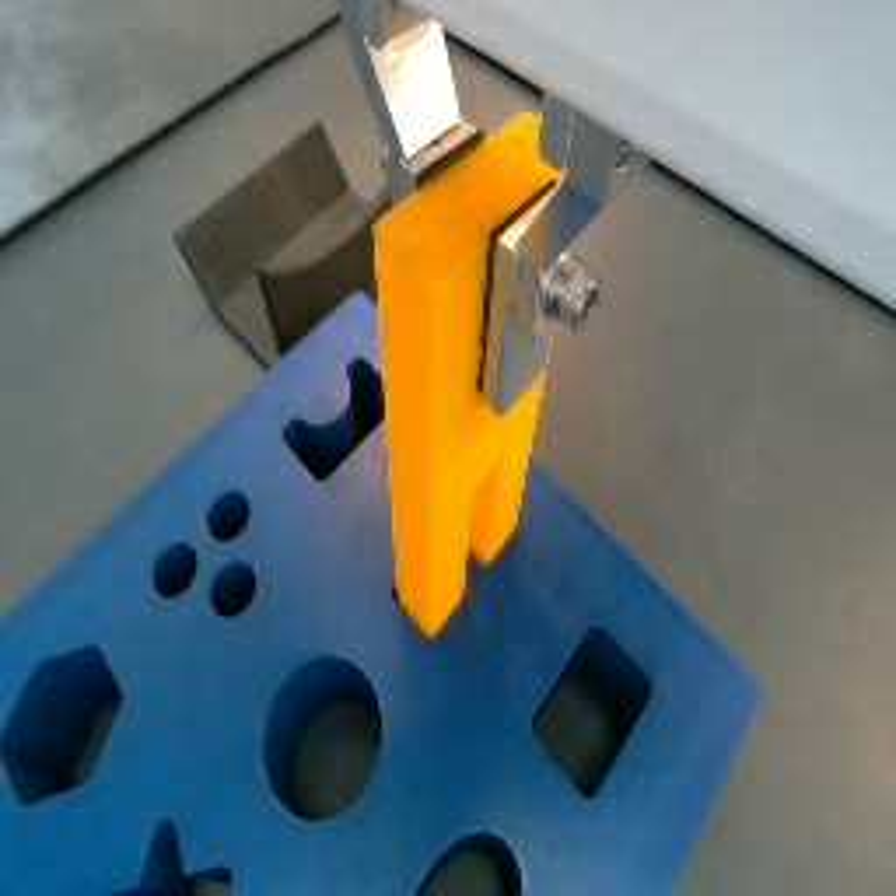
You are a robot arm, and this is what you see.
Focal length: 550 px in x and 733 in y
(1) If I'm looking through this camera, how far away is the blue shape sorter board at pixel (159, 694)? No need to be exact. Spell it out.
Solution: twenty centimetres
